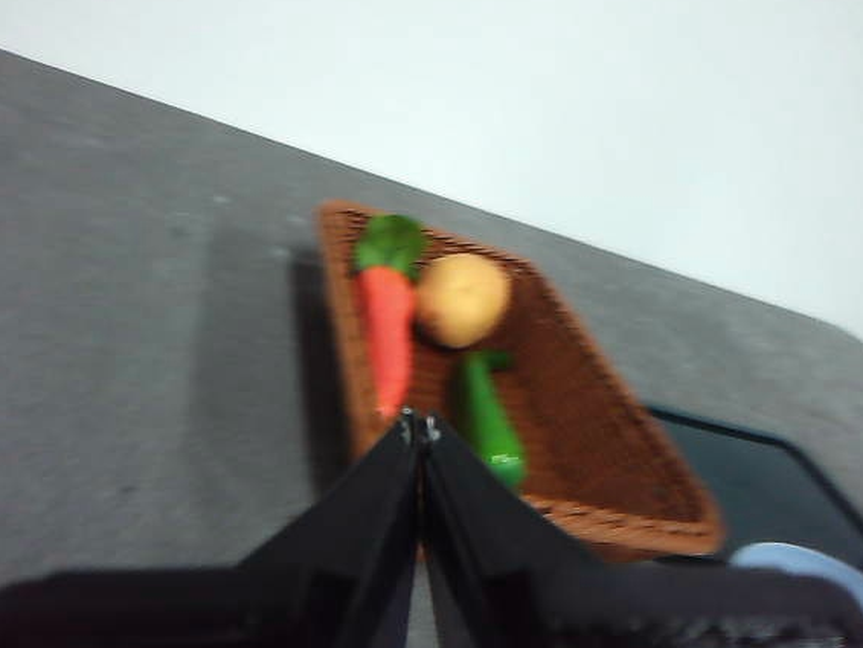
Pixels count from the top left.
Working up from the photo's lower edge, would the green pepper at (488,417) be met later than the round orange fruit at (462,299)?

No.

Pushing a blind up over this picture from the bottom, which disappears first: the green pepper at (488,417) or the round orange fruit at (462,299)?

The green pepper.

